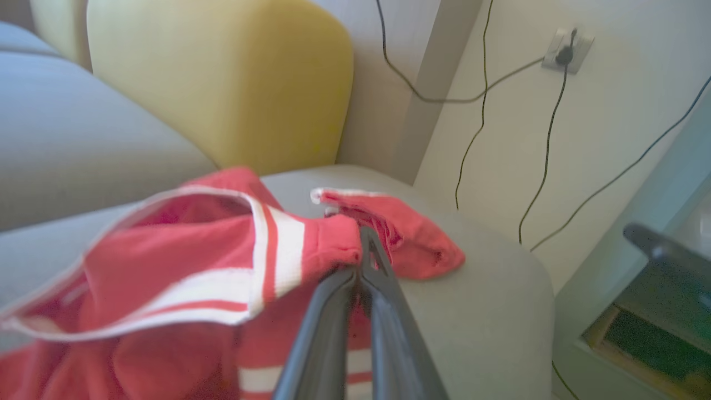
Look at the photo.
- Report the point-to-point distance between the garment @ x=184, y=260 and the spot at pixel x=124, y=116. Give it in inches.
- 27.3 inches
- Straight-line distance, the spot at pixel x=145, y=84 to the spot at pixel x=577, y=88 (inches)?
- 44.7 inches
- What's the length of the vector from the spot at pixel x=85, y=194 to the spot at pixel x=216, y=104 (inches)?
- 11.8 inches
